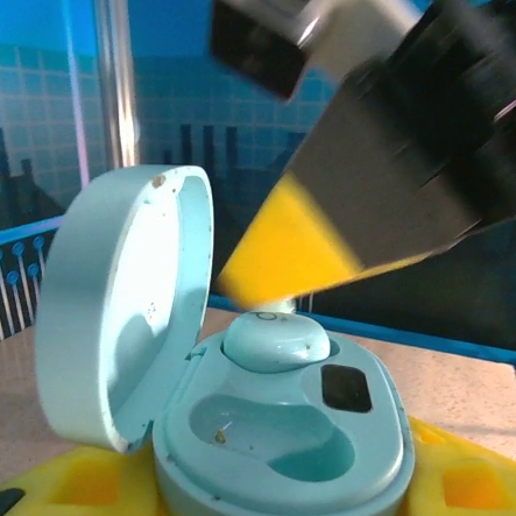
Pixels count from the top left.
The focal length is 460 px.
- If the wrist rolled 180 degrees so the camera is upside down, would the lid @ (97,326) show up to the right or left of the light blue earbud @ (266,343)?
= right
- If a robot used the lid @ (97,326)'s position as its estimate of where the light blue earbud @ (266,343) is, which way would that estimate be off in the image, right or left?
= left
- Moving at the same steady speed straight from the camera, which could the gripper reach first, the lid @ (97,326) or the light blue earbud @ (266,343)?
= the lid
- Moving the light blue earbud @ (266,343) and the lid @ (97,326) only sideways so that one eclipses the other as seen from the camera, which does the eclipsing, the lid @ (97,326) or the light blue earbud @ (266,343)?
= the lid
